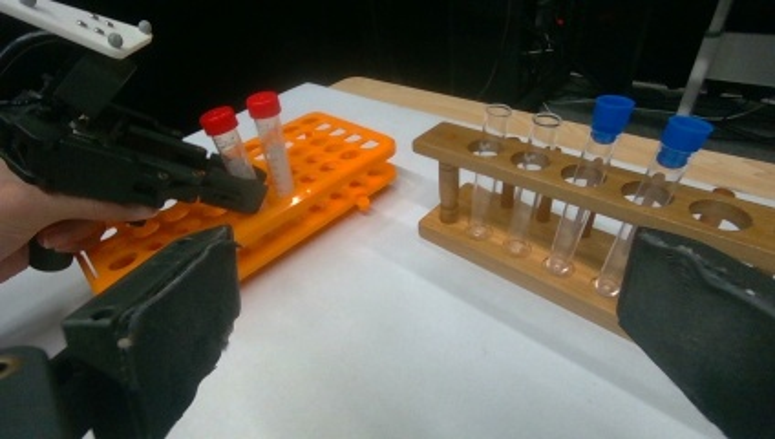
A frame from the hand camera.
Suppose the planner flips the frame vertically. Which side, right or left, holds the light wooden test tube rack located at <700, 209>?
right
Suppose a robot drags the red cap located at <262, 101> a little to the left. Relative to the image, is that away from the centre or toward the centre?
away from the centre
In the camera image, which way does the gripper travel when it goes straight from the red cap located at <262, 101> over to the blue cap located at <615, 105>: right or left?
right
